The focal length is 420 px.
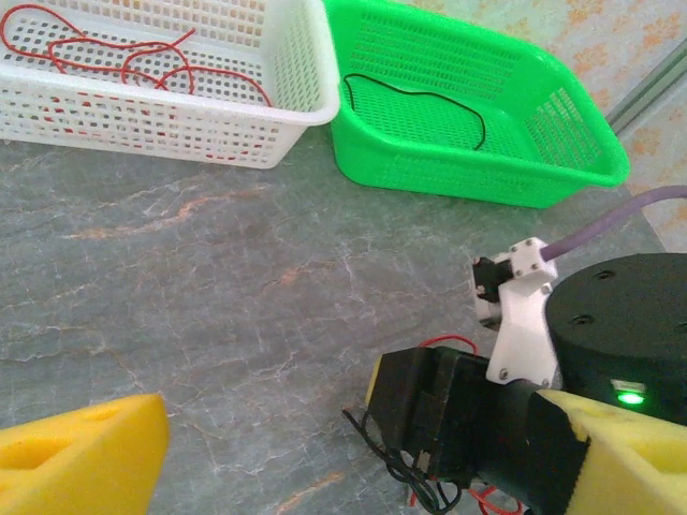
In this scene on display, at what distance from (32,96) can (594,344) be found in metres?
0.375

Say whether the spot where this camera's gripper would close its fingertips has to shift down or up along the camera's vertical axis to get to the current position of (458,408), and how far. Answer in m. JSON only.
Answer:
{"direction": "down", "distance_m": 0.039}

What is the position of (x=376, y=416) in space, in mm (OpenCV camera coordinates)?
(23, 95, 254)

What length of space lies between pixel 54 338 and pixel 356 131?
0.291 metres

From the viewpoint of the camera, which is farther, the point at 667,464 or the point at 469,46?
the point at 469,46

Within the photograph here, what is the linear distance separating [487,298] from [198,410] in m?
0.214

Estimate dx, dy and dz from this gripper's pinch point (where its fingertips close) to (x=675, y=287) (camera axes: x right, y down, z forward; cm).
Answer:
(10.3, -2.6, 3.6)

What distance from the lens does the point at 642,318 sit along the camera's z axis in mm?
124

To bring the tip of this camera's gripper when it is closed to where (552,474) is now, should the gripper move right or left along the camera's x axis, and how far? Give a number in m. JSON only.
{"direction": "right", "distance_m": 0.041}

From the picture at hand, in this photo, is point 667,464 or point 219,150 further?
point 219,150

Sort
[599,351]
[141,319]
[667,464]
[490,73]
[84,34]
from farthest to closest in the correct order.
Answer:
[490,73], [84,34], [141,319], [599,351], [667,464]

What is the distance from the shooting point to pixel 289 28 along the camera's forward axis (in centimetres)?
49.2

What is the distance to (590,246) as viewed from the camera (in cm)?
55.1

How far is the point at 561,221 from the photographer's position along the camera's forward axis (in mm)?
559

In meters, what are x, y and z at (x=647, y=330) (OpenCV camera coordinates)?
(0.088, 0.021, 0.119)

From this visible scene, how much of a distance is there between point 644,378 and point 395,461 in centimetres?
22.7

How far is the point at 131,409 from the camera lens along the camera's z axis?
83mm

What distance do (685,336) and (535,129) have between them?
0.581m

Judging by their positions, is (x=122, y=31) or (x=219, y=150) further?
(x=122, y=31)

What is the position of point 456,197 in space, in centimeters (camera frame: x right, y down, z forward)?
(14.5, -7.4, 51.7)

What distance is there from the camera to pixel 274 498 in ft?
0.943

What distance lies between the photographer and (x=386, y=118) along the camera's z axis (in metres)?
0.550

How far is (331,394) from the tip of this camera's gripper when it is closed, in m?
0.256

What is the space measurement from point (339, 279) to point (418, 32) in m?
0.363

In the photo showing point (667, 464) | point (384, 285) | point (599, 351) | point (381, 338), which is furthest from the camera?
point (384, 285)

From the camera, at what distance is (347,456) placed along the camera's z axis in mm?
317

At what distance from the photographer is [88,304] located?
31.7 cm
